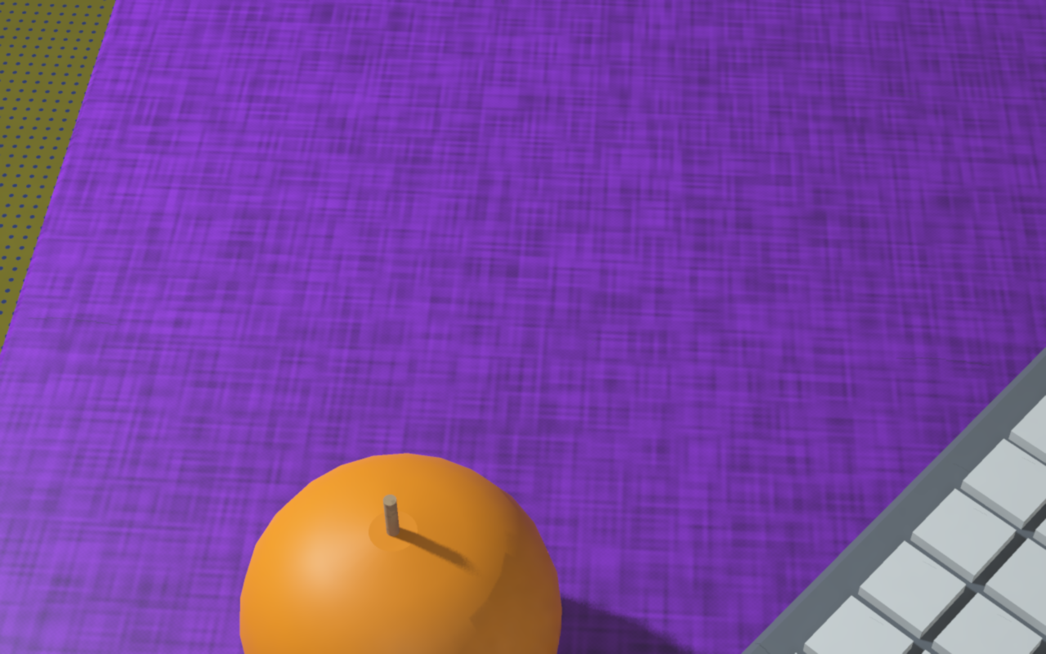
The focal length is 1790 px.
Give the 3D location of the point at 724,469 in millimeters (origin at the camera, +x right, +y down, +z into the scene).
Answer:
(47, 34, 421)

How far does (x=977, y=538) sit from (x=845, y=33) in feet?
0.615

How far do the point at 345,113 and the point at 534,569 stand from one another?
19.4 centimetres

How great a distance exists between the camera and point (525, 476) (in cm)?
42.0

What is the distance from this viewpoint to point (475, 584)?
1.102 ft

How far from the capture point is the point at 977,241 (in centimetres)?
46.8

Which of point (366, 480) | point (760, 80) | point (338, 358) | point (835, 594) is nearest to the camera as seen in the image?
point (366, 480)

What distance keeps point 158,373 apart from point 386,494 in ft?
0.381

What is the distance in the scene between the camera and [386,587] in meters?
0.332

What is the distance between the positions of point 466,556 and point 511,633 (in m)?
0.017

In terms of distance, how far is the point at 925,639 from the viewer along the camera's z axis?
375 millimetres

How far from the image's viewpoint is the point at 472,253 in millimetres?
466

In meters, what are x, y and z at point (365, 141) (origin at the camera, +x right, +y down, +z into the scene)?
(-0.043, -0.051, 0.493)

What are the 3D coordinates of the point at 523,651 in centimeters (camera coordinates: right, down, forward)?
(0.0, 6.2, 34.1)

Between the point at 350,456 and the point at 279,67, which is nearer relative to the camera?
the point at 350,456

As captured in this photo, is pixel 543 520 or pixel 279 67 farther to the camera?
pixel 279 67

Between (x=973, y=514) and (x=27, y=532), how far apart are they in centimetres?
21.3

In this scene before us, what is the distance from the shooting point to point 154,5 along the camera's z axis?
53.1 cm

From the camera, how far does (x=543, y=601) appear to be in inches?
13.67

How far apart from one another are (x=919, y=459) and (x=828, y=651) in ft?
0.232

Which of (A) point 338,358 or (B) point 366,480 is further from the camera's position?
(A) point 338,358

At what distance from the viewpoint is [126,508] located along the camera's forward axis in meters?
0.414

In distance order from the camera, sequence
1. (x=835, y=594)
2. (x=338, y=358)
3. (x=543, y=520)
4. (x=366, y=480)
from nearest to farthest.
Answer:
(x=366, y=480), (x=835, y=594), (x=543, y=520), (x=338, y=358)
